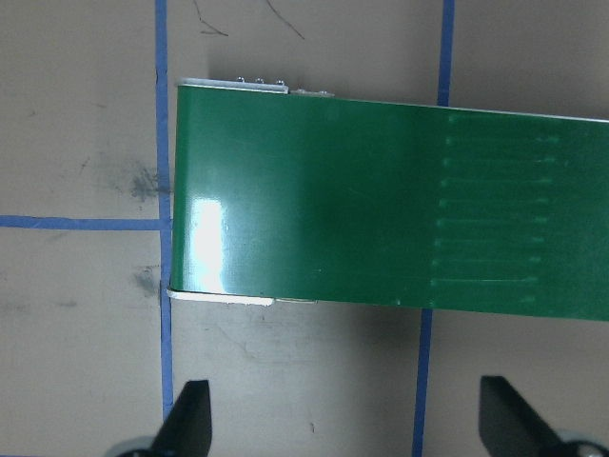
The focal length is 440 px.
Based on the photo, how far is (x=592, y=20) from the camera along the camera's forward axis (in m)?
0.374

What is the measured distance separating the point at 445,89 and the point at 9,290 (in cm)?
43.4

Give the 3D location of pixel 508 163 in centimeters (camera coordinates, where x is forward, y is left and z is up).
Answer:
(32.4, -14.7, 4.8)

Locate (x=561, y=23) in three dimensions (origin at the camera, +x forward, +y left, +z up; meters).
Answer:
(0.375, -0.217, 0.175)

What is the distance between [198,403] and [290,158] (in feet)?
0.715

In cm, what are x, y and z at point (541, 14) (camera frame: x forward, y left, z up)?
(37.4, -19.9, 18.2)

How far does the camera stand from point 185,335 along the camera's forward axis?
0.412 m

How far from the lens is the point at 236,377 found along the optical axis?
1.371ft

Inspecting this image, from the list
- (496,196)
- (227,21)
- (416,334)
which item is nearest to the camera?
(496,196)

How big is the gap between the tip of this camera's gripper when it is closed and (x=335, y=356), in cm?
26.3

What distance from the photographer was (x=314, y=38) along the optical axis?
37.5cm

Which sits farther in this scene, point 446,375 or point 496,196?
point 446,375

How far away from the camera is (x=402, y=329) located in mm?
412

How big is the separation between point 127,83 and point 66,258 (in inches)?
6.60

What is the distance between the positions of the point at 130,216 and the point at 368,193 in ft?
0.711

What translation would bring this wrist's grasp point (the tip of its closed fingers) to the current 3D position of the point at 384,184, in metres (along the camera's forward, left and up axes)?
(0.164, -0.044, 0.091)

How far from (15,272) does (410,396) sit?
1.268 feet

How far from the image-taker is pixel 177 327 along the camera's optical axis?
0.411m

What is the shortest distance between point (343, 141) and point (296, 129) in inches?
1.40

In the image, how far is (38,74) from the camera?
378mm

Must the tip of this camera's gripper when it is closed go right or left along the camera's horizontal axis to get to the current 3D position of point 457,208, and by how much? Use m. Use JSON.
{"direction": "right", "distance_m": 0.099}

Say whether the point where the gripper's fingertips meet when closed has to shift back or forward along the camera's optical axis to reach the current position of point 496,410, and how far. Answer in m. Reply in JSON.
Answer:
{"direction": "back", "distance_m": 0.028}

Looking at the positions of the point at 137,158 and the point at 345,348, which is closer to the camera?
the point at 137,158

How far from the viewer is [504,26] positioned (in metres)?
0.375

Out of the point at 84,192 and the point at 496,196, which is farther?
the point at 84,192

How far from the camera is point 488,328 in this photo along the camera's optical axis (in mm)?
413

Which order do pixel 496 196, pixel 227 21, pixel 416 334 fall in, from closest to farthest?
1. pixel 496 196
2. pixel 227 21
3. pixel 416 334
